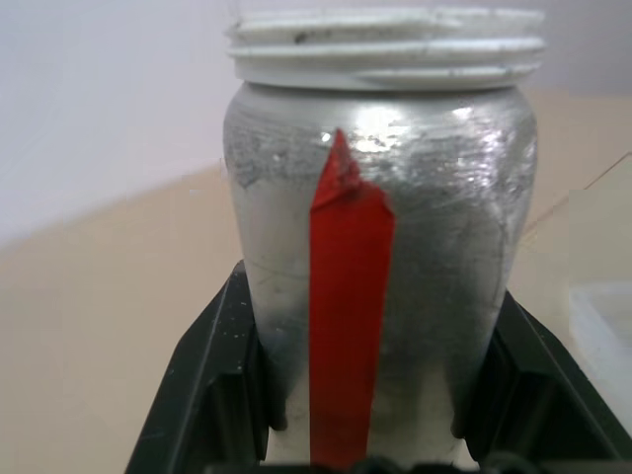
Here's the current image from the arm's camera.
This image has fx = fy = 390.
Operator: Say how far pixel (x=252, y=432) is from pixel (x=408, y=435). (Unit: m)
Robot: 0.026m
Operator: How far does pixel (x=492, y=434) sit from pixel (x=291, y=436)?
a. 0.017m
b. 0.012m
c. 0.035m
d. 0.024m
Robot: c
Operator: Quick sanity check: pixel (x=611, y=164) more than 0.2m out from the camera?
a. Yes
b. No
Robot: a
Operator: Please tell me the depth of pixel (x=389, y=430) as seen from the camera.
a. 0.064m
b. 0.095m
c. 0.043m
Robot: a
